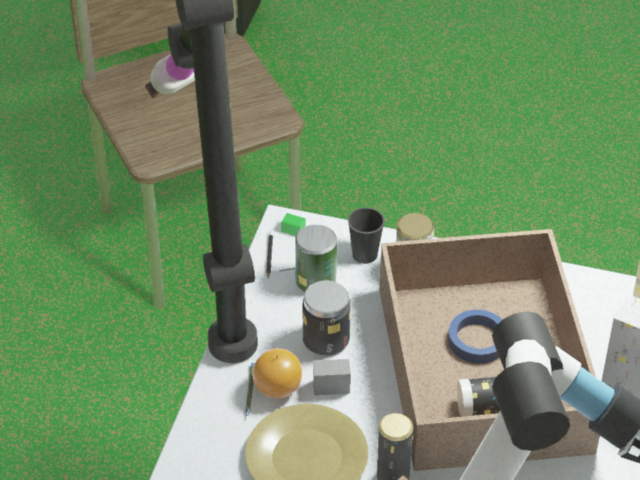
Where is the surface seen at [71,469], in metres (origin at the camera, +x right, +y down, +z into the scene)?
(-0.573, 0.529, 3.770)

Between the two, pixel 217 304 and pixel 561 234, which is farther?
pixel 561 234

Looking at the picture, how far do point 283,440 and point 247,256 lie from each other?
0.306 metres

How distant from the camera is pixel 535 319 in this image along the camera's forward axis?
2.331m

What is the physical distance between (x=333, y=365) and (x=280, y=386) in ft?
0.323

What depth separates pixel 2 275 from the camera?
4203 mm

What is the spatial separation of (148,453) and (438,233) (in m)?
1.014

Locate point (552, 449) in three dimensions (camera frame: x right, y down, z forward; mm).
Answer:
(374, 337, 2634)

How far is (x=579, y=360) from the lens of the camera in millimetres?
2690

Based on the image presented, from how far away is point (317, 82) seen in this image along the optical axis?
15.572 ft

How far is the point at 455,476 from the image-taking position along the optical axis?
103.37 inches

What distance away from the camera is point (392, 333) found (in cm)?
277.0

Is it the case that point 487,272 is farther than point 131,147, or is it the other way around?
point 131,147

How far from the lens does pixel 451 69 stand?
478.9cm

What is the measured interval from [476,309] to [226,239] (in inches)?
19.51

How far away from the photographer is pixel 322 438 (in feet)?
8.773

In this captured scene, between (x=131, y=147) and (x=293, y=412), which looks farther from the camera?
(x=131, y=147)

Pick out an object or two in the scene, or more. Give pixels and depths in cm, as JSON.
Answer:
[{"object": "jar", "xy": [326, 318], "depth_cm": 273.7}, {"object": "plate", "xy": [307, 445], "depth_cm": 266.4}]
